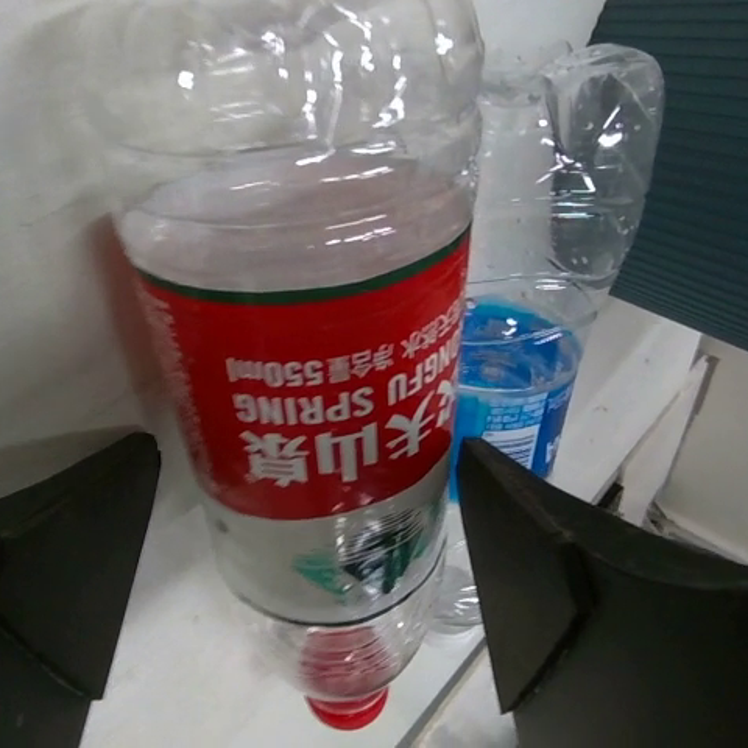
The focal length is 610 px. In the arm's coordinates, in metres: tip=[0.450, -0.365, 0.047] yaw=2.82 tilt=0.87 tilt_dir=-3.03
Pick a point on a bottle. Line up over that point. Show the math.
Bottle: at (346, 328)
Where the gripper would land: (304, 448)
Gap right in the picture: about -0.019 m (measured in the arm's xy plane; from this camera angle, the point appears right of the landing spot)
Gap up in the picture: about 0.051 m
Picture right, in the arm's axes = (cos(yaw), sin(yaw)) = (cos(2.82), sin(2.82)) = (-0.949, 0.316)
Picture up, in the arm's axes = (-sin(yaw), cos(yaw)) = (-0.316, -0.949)
Move = gap right * picture right + gap up * picture up = -0.019 * (-0.949, 0.316) + 0.051 * (-0.316, -0.949) = (0.002, -0.054) m
Target = tip + move = (0.450, -0.365) + (0.002, -0.054) = (0.452, -0.419) m
Length of the move = sqrt(0.002^2 + (-0.054)^2) = 0.054 m
Already lined up (within 0.02 m)? 0.054 >= 0.02, so no
